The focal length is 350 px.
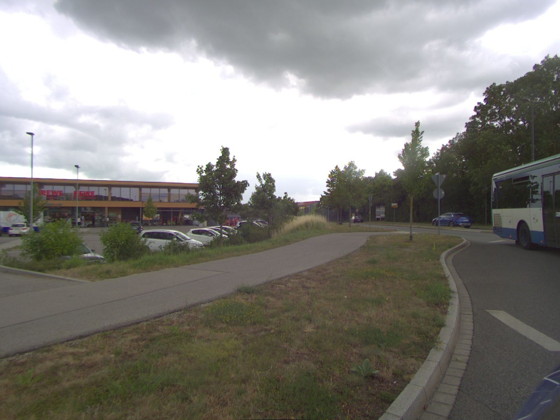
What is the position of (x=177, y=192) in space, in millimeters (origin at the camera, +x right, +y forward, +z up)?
(-20755, 70209, 3353)

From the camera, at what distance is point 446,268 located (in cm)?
788

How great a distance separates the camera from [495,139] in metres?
37.0

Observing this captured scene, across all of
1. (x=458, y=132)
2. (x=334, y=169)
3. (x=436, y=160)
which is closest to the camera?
(x=334, y=169)

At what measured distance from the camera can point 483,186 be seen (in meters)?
40.5

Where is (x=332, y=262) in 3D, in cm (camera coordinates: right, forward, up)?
(134, 894, -130)

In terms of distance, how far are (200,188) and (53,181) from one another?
5386cm

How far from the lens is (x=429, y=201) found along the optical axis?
52406 millimetres

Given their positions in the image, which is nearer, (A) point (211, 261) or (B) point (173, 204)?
(A) point (211, 261)

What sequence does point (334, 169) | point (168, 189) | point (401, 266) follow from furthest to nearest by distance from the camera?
point (168, 189), point (334, 169), point (401, 266)

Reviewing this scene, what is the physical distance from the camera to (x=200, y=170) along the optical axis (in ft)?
66.8

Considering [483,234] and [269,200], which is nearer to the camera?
[483,234]

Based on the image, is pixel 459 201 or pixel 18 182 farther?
pixel 18 182

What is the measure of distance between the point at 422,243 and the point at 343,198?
23.9 m

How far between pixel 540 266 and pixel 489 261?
1183mm

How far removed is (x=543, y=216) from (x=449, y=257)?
3647 millimetres

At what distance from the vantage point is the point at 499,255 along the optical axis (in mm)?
10667

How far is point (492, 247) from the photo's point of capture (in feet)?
41.7

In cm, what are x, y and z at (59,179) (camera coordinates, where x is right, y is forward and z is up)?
(-3847, 6011, 517)

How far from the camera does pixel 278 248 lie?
1295 cm

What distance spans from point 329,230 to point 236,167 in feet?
29.5

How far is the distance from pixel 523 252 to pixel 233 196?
42.3 ft

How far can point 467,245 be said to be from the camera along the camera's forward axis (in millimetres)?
14156
